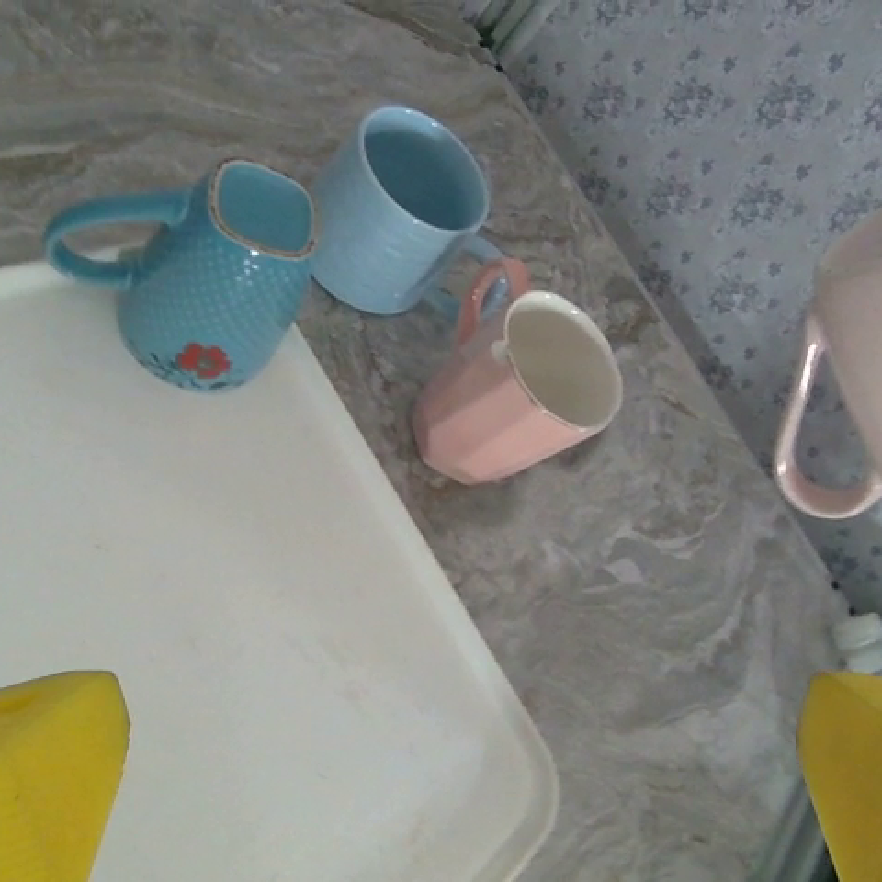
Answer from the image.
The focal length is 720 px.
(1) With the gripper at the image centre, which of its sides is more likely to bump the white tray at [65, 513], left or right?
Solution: left
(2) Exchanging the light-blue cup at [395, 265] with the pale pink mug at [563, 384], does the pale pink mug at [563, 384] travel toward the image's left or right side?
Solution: left
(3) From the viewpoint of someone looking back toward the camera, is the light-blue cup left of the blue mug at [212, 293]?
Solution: yes
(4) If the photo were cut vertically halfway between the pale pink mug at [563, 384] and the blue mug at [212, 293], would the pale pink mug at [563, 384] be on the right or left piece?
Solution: right
